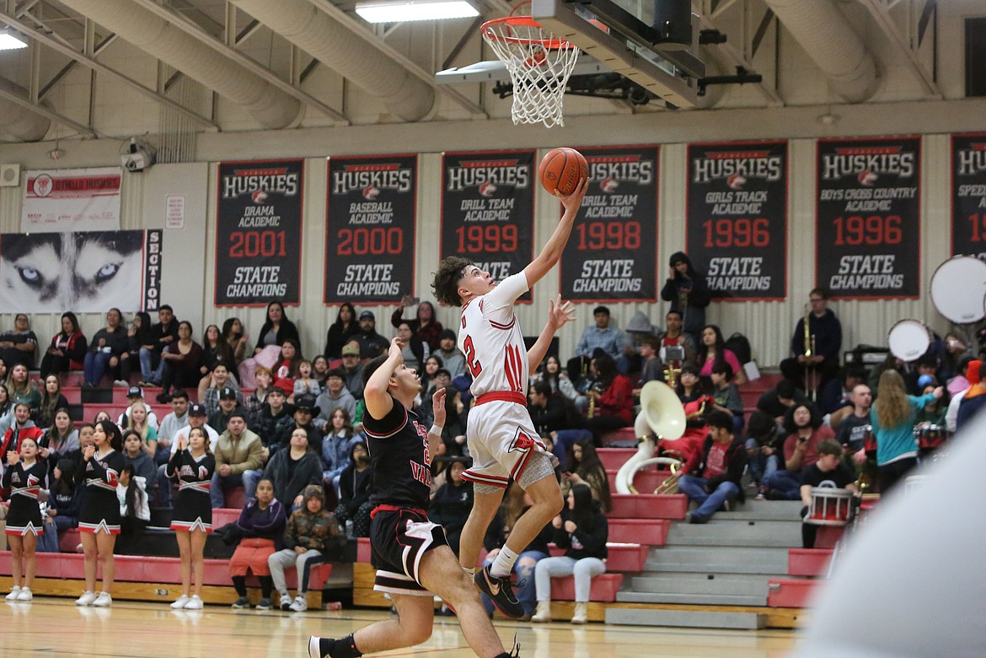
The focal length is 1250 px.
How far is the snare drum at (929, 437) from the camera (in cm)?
1101.6
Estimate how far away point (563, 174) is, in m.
6.969
